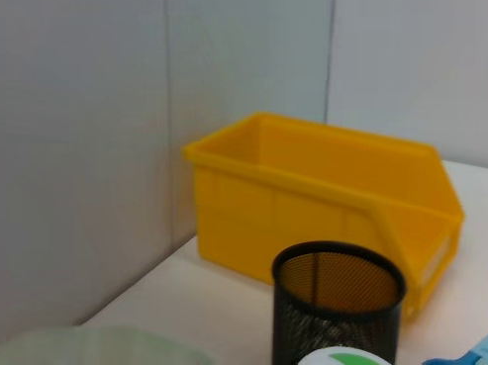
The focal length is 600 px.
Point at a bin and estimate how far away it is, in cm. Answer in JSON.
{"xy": [325, 196], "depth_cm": 47.7}
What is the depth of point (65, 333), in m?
0.408
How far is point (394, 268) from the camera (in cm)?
39.3
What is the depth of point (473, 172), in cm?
80.5
